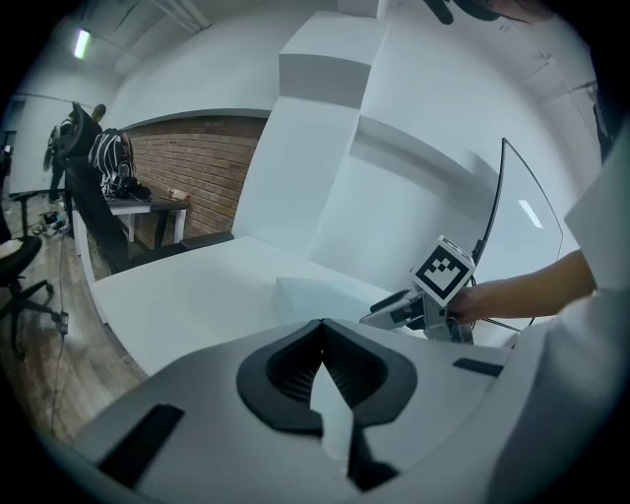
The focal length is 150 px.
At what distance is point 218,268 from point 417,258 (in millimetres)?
957

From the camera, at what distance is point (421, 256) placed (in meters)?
0.77

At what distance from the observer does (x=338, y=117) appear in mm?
527

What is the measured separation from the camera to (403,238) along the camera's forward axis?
76.8 centimetres

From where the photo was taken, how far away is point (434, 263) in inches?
6.58

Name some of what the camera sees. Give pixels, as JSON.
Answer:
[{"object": "board", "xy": [320, 292]}]

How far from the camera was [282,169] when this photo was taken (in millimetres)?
610

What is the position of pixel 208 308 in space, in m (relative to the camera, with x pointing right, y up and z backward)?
(-0.197, -0.109, -0.224)

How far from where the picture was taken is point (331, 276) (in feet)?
1.97

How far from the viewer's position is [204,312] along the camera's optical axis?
8.35 inches

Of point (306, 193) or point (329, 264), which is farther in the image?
point (329, 264)

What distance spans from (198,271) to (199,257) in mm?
69

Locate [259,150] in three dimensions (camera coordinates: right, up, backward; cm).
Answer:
(-27.3, 47.0, -60.6)

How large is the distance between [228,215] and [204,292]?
2.653ft

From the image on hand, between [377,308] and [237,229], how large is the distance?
2.321 feet

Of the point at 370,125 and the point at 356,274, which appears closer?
the point at 370,125

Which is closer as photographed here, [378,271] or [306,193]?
[306,193]

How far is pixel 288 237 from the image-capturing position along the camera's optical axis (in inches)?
26.33
